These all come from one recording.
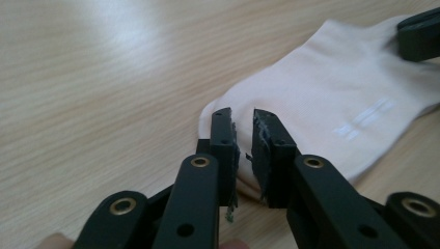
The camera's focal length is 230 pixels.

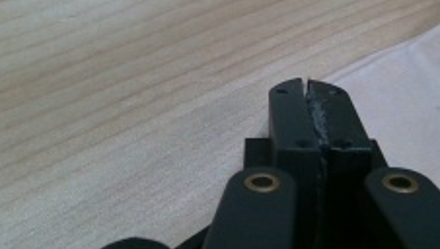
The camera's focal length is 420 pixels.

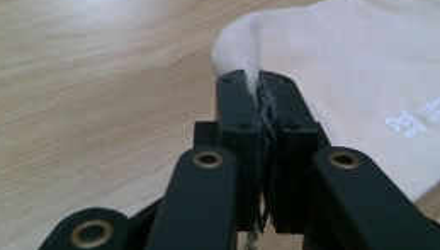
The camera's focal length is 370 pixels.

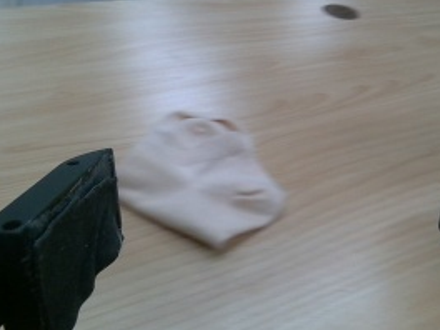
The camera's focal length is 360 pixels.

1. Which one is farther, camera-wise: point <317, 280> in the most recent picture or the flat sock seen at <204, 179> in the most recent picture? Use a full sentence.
Between point <317, 280> in the most recent picture and the flat sock seen at <204, 179> in the most recent picture, the one lying at greater depth is the flat sock seen at <204, 179> in the most recent picture.
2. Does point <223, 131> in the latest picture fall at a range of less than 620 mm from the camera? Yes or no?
Yes
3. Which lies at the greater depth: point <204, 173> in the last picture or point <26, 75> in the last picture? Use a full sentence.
Between point <204, 173> in the last picture and point <26, 75> in the last picture, the greater distance from the camera belongs to point <26, 75> in the last picture.
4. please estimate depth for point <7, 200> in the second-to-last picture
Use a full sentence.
Point <7, 200> in the second-to-last picture is at a depth of 148 mm.
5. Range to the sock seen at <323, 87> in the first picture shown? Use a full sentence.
Looking through the camera, the sock seen at <323, 87> in the first picture shown is about 138 mm away.
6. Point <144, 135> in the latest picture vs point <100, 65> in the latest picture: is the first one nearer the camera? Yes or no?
Yes
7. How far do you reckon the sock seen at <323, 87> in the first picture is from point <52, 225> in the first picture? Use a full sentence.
The estimated distance from point <52, 225> in the first picture to the sock seen at <323, 87> in the first picture is 153 mm.
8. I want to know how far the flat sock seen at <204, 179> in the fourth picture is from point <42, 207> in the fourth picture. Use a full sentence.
Going straight from the flat sock seen at <204, 179> in the fourth picture to point <42, 207> in the fourth picture covers 163 mm.
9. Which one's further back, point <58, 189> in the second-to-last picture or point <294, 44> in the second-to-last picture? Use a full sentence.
Checking point <58, 189> in the second-to-last picture against point <294, 44> in the second-to-last picture, the farther from the camera turns out to be point <58, 189> in the second-to-last picture.
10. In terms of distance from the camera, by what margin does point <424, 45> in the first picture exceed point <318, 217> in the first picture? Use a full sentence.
Measured from the camera, point <424, 45> in the first picture sits behind point <318, 217> in the first picture by 87 mm.
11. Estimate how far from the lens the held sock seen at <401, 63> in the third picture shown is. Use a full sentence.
Measured from the camera, the held sock seen at <401, 63> in the third picture shown is 141 mm away.
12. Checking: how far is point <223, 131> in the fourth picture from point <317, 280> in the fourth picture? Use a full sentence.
Going straight from point <223, 131> in the fourth picture to point <317, 280> in the fourth picture covers 123 mm.
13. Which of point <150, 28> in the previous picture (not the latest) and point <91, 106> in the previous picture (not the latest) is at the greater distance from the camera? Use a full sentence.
Of point <150, 28> in the previous picture (not the latest) and point <91, 106> in the previous picture (not the latest), the one farther from the camera is point <150, 28> in the previous picture (not the latest).
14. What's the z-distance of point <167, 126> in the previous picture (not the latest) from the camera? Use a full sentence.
The photo places point <167, 126> in the previous picture (not the latest) at a depth of 176 mm.
